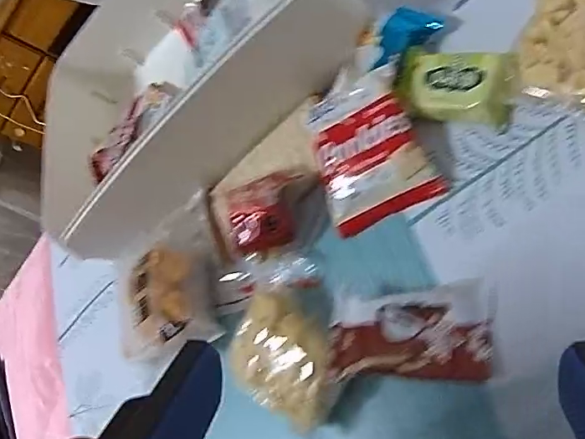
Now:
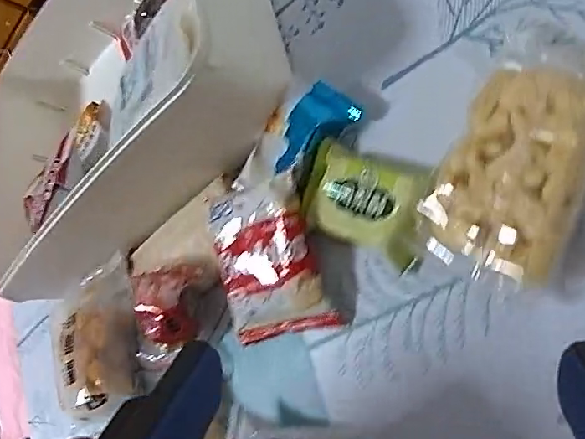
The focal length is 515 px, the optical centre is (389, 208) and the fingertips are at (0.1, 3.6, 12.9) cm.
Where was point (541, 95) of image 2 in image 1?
out of view
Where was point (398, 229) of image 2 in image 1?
[492, 91]
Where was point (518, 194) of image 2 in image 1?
out of view
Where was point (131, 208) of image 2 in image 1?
[215, 139]
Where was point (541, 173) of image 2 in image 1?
out of view
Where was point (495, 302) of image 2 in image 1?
[580, 139]
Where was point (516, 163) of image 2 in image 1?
[581, 20]
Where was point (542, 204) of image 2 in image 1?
out of view
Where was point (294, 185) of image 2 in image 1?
[391, 77]
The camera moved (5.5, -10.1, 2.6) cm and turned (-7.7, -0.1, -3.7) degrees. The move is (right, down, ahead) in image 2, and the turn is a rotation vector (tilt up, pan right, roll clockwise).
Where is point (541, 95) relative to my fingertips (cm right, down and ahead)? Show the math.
Same point in image 1: out of view, so can't triangulate
Depth ≈ 19.1 cm
Right of the camera ≈ 5.9 cm
Down from the camera ≈ -4.4 cm
From the fingertips = (right, down, depth) - fingertips = (5.9, -4.4, 19.1) - (0.1, 3.6, 12.9) = (5.8, -8.0, 6.2) cm
Between the fingers? no
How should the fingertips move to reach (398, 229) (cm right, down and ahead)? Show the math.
Same point in image 1: (492, 91)
Lens distortion: small
Corrected for the turn = (492, 91) rotated by (7.7, 0.1, 3.7) degrees = (507, 23)
Parallax in y = 23 - 229 = -206 px
Pixels from centre = 23 - 208 = -185 px
Depth = (focal length · move down - pixels from centre · move ahead) / parallax = (515 · (-10.1) - (-185) · 2.6) / (-206) = (-5201.5 - (-481)) / (-206) = -4720.5 / (-206) = 22.9 cm
Right of the camera = (x - centre x) · depth / focal length = (398 - 389) · 22.9 / 515 = 0.4 cm
Down from the camera = (y - centre y) · depth / focal length = (229 - 208) · 22.9 / 515 = 0.9 cm
From the fingertips = (right, down, depth) - fingertips = (0.4, 0.9, 22.9) - (0.1, 3.6, 12.9) = (0.3, -2.7, 10.0) cm
Between the fingers? no
